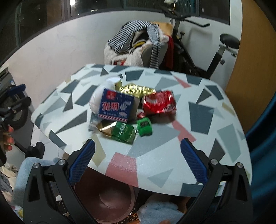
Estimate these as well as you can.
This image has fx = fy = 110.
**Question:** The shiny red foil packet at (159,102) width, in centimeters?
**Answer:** I'd say 10 centimeters.

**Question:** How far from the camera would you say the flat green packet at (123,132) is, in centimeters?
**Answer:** Depth: 28 centimeters.

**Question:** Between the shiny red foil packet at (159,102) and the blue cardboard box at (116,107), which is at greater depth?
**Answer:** Farther: the shiny red foil packet

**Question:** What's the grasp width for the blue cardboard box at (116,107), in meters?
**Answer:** Best guess: 0.10 meters.

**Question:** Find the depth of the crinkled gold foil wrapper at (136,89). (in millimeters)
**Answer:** Roughly 355 millimeters.

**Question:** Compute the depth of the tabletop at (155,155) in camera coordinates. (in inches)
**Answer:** 10 inches, roughly.

